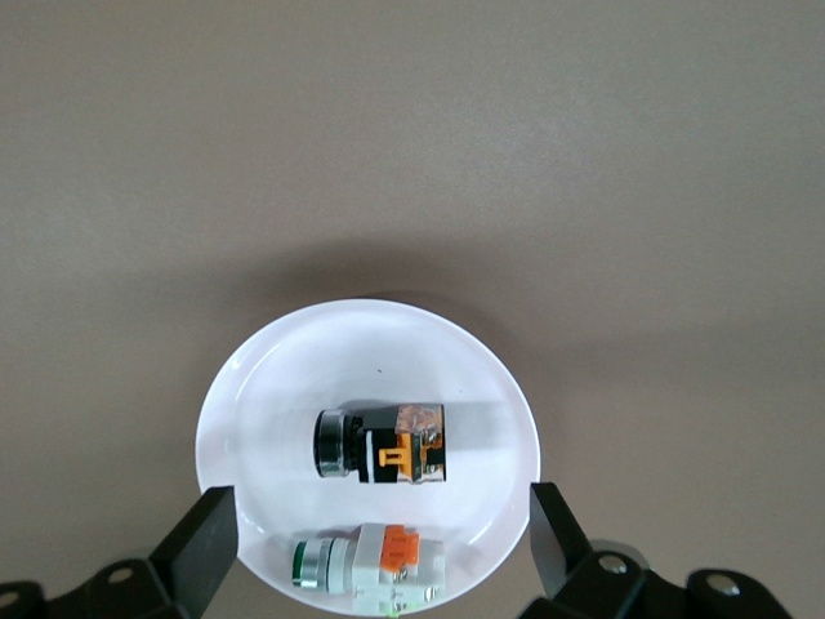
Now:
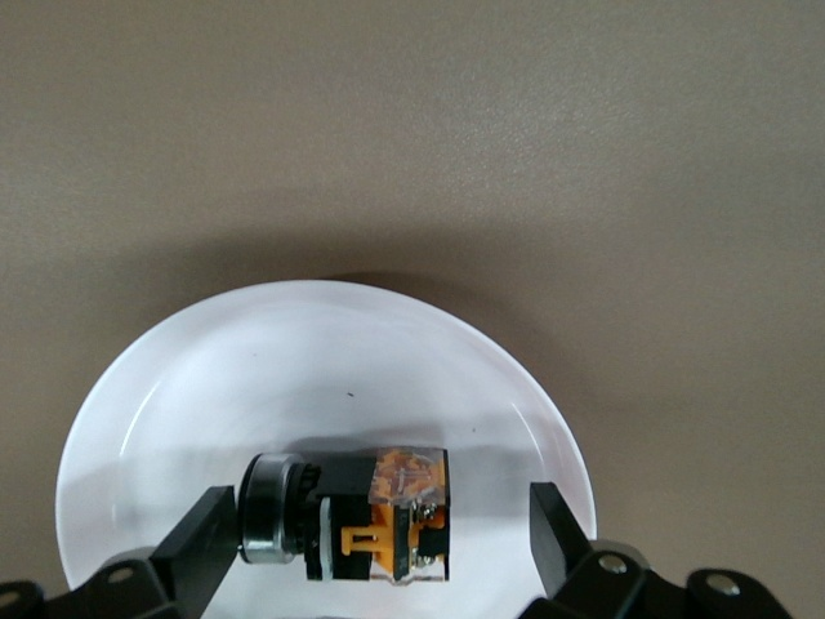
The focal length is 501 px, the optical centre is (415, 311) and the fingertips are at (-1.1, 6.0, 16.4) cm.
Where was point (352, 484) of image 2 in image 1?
[384, 424]
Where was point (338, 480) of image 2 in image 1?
[375, 422]
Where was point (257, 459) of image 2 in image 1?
[322, 413]
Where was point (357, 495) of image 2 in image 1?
[388, 428]
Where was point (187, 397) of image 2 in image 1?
[274, 376]
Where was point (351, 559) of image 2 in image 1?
[385, 469]
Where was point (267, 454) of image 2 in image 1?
[328, 410]
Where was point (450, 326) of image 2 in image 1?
[444, 325]
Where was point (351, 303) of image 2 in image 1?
[379, 312]
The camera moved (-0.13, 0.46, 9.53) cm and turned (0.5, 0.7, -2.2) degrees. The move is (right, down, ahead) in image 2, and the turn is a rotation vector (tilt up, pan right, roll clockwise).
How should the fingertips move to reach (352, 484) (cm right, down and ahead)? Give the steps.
In image 1: (384, 424)
Lens distortion: small
Corrected for the turn = (384, 424) rotated by (-0.5, -0.7, 2.2) degrees = (373, 427)
Shift in y = 427 − 484 = -57 px
Pixels from centre = 427 − 311 = 116 px
Depth = (focal length × move down − pixels from centre × move ahead) ÷ shift = (501 × 0.46 − 116 × 9.53) ÷ (-57) = (230.46 − 1105.48) ÷ (-57) = -875.02 ÷ (-57) = 15.4 cm
Right of the camera = (x − centre x) × depth ÷ focal length = (352 − 415) × 15.4 ÷ 501 = -1.9 cm
Down from the camera = (y − centre y) × depth ÷ focal length = (484 − 311) × 15.4 ÷ 501 = 5.3 cm
Offset = (right, down, depth) − fingertips = (-1.9, 5.3, 15.4) − (-1.1, 6.0, 16.4) = (-0.8, -0.7, -1.0) cm
Would closing now pinch that exact spot? yes
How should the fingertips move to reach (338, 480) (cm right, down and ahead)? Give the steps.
In image 1: (375, 422)
Lens distortion: small
Corrected for the turn = (375, 422) rotated by (-0.5, -0.7, 2.2) degrees = (364, 425)
Shift in y = 425 − 480 = -55 px
Pixels from centre = 425 − 311 = 114 px
Depth = (focal length × move down − pixels from centre × move ahead) ÷ shift = (501 × 0.46 − 114 × 9.53) ÷ (-55) = (230.46 − 1086.42) ÷ (-55) = -855.96 ÷ (-55) = 15.6 cm
Right of the camera = (x − centre x) × depth ÷ focal length = (338 − 415) × 15.6 ÷ 501 = -2.4 cm
Down from the camera = (y − centre y) × depth ÷ focal length = (480 − 311) × 15.6 ÷ 501 = 5.3 cm
Offset = (right, down, depth) − fingertips = (-2.4, 5.3, 15.6) − (-1.1, 6.0, 16.4) = (-1.3, -0.7, -0.8) cm
Would closing now pinch that exact spot? yes
